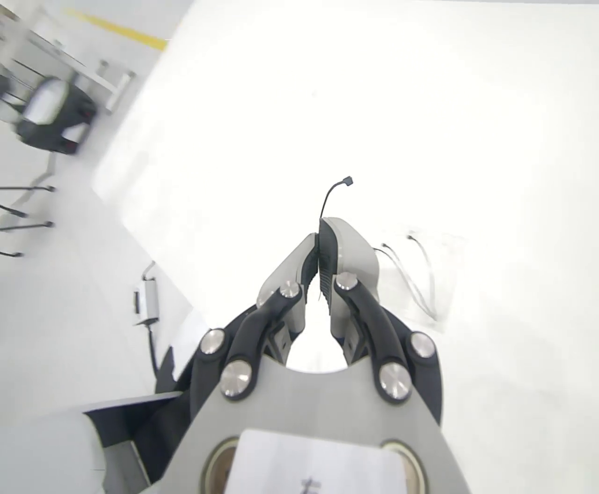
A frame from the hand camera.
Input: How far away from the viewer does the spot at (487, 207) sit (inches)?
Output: approximately 9 in
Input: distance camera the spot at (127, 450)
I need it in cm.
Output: approximately 51 cm
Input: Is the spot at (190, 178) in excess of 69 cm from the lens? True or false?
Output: false
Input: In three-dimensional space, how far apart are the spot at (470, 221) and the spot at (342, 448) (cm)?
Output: approximately 25 cm
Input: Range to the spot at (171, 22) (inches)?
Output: approximately 79 in
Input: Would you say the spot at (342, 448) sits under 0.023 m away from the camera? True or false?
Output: false
